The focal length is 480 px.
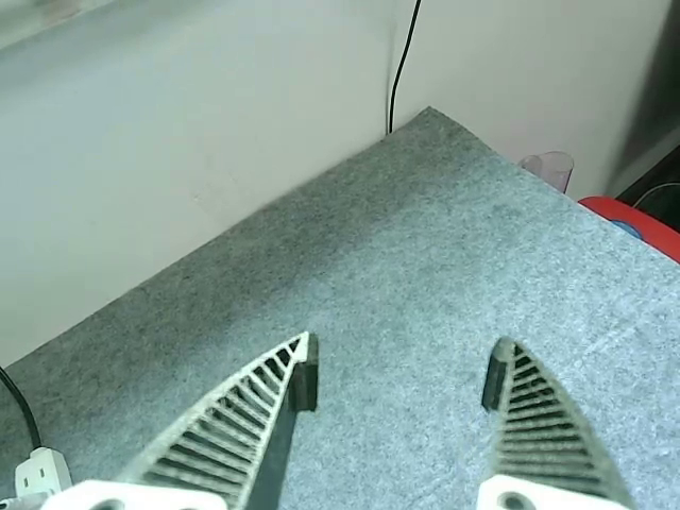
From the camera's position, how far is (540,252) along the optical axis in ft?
1.36

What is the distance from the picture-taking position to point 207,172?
16.66 inches

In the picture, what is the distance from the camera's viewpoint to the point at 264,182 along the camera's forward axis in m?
0.47

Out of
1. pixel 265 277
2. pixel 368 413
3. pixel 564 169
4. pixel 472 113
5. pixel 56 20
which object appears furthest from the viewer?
pixel 564 169

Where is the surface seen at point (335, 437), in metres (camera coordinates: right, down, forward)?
(-0.013, 0.133, 0.351)

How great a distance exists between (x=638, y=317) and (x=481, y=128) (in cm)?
35.4

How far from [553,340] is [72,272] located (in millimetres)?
391

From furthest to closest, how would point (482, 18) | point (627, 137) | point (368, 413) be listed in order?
point (627, 137), point (482, 18), point (368, 413)

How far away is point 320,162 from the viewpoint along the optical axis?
0.50 meters

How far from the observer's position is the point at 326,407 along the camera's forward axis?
0.36 meters

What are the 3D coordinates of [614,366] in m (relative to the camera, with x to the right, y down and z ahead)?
(0.192, 0.081, 0.354)

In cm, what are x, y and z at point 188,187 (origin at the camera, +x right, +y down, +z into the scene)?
(-14.4, -5.9, 42.0)

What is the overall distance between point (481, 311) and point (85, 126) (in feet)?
1.07

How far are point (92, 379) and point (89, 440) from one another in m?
0.05

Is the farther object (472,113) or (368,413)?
(472,113)

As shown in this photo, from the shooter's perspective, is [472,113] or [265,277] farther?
[472,113]

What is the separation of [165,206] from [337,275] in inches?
6.34

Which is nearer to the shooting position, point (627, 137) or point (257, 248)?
point (257, 248)

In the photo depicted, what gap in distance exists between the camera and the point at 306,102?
444 millimetres

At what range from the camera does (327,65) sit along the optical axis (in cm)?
43.3

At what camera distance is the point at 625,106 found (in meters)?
0.90

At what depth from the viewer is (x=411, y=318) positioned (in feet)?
1.30

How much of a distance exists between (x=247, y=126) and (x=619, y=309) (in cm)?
34.2
